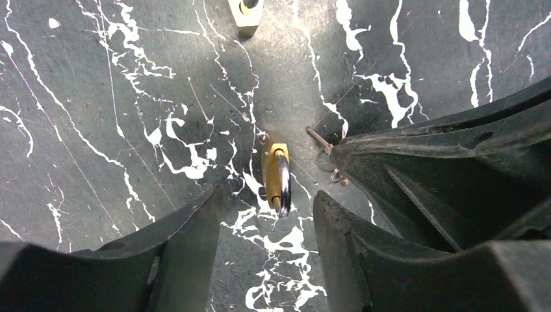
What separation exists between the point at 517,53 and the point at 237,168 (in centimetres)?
18.9

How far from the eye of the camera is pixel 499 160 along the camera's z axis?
0.080 m

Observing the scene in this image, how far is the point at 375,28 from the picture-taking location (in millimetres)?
159

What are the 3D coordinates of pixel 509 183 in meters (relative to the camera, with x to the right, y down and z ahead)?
(0.070, 0.007, 0.081)

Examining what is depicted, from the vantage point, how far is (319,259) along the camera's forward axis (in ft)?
0.665

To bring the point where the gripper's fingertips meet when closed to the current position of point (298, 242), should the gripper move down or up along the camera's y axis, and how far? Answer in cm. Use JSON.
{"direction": "down", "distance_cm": 4.1}

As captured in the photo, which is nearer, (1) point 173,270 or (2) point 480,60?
(1) point 173,270

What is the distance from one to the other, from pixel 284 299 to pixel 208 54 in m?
0.179

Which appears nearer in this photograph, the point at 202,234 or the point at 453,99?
the point at 202,234

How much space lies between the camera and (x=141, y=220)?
7.02 inches

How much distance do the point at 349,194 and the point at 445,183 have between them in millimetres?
90

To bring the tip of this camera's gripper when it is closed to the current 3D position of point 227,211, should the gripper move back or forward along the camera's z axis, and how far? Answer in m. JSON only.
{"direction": "forward", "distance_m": 0.034}

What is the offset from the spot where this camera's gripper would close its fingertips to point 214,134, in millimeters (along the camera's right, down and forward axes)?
(-31, -32, 18)

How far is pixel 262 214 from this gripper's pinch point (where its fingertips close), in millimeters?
42

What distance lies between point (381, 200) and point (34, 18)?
0.640 ft

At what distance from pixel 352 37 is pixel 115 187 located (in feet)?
0.545

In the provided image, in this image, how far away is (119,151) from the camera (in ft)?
0.538

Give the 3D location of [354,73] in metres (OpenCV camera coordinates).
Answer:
(0.050, -0.051, 0.165)

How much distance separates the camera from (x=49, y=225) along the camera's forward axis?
17.3cm

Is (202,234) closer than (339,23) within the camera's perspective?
Yes

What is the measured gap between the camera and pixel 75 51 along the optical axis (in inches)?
5.73

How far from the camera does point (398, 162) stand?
0.119m

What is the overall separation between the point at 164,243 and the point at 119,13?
0.128m

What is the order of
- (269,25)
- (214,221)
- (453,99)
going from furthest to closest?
(453,99) → (269,25) → (214,221)

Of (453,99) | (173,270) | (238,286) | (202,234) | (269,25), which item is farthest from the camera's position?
(238,286)

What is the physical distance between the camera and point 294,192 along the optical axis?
0.184 metres

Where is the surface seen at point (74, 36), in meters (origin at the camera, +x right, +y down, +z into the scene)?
(-0.101, -0.063, 0.144)
